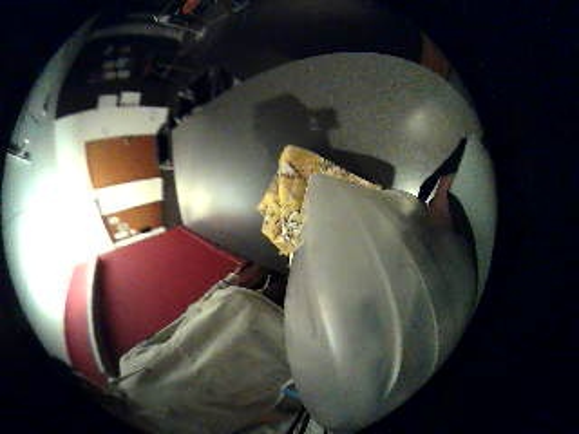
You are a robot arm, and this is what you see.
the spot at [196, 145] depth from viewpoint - 57.1 centimetres.
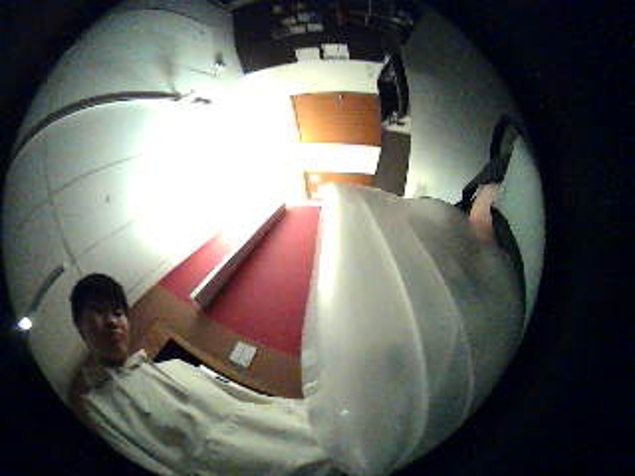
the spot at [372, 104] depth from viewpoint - 204.0 centimetres.
